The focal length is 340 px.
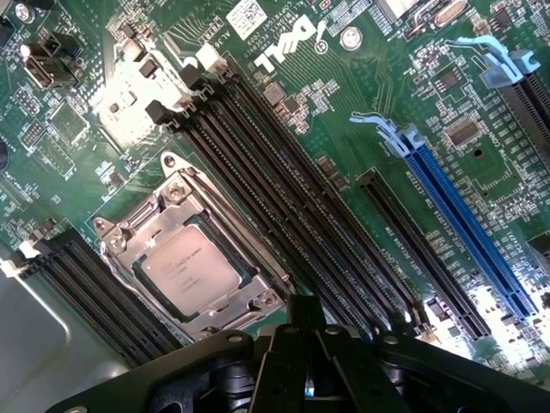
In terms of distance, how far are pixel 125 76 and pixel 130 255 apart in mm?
86

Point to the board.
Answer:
(361,112)

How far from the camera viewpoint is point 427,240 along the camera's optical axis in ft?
0.48

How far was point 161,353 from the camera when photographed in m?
0.20

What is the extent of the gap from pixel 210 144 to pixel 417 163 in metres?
0.09

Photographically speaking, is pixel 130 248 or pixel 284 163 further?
pixel 130 248

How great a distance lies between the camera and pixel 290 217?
0.493ft

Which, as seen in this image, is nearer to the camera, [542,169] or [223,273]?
[542,169]

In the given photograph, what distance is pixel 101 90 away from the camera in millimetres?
152

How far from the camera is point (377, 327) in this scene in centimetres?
16.2

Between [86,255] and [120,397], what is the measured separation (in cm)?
12.6

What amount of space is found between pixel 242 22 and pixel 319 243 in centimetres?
9.7

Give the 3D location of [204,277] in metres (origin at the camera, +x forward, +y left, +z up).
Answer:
(0.166, 0.034, -0.033)

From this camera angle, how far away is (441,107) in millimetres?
129

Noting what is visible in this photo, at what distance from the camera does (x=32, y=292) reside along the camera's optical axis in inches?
7.63

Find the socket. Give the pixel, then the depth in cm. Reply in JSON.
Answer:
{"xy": [193, 267], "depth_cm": 16.6}

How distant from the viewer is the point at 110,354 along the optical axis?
0.21 metres

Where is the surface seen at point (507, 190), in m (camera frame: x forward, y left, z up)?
(0.135, -0.094, 0.008)

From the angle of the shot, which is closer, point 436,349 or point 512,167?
point 436,349
